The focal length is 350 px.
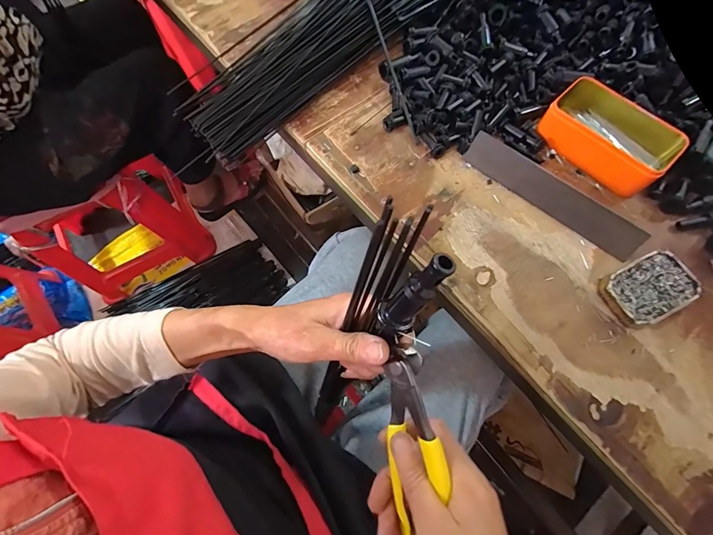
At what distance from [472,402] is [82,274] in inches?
41.79

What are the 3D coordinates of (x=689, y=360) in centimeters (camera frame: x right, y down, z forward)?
(33.9, 9.4, 35.2)

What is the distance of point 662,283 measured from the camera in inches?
14.36

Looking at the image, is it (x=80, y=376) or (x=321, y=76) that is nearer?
(x=80, y=376)

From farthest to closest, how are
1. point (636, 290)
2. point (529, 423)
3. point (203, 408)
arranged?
point (529, 423) > point (203, 408) > point (636, 290)

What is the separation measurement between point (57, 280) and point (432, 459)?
1.359 meters

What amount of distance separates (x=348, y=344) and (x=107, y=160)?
0.715 metres

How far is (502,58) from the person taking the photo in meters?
0.458

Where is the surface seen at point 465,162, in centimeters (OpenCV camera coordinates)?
(13.9, -13.2, 43.8)

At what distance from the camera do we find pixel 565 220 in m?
0.403

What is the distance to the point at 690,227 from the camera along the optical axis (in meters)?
0.395

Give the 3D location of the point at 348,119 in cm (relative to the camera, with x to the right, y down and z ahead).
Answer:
(-1.0, -19.9, 46.6)

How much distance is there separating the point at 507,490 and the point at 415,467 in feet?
2.935

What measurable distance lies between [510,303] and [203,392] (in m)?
0.375

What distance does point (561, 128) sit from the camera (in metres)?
0.421

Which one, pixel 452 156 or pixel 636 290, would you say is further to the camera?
pixel 452 156

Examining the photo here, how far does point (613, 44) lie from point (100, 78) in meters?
0.842

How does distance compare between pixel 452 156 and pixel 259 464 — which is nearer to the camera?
pixel 259 464

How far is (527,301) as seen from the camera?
0.378 m

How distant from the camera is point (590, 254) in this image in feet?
1.285

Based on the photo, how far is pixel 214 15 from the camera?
53.5cm

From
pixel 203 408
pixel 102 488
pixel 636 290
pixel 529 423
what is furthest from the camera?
pixel 529 423

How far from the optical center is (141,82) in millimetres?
672
